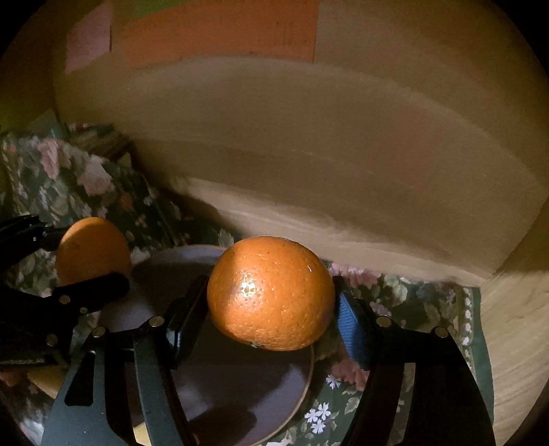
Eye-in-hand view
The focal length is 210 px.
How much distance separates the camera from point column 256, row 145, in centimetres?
17.6
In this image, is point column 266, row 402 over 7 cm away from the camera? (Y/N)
Y
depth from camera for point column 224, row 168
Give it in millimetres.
204
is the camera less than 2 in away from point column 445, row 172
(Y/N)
N
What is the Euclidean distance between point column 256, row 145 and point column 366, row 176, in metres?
0.099
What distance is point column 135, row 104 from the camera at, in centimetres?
17.4
